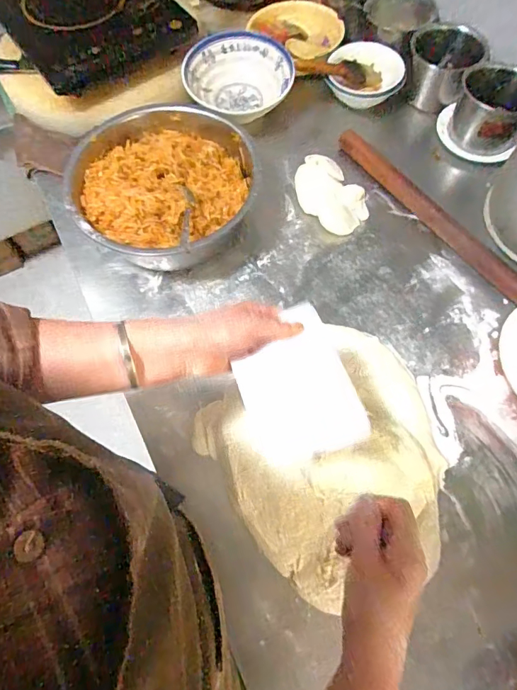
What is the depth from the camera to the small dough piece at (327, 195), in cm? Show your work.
Edge pixels: (298, 167), (360, 225)
Actual span across the line of sight ~ 14.9 cm
Span in the image = sqrt((360 - 298)**2 + (225 - 167)**2) = 85 px
Focal length ~ 430 px
Distance from the camera = focal length * actual span / span in the image = 430 * 14.9 / 85 = 75.4 cm
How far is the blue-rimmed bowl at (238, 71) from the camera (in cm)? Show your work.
Edge pixels: (181, 75), (295, 75)
Actual span across the line of sight ~ 22.3 cm
Span in the image = 295 - 181 = 114 px
Distance from the camera = focal length * actual span / span in the image = 430 * 22.3 / 114 = 84.1 cm
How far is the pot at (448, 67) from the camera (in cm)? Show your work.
Edge pixels: (437, 22), (436, 113)
Actual span across the line of sight ~ 17.6 cm
Span in the image = sqrt((437 - 436)**2 + (113 - 22)**2) = 91 px
Distance from the camera = focal length * actual span / span in the image = 430 * 17.6 / 91 = 83.2 cm
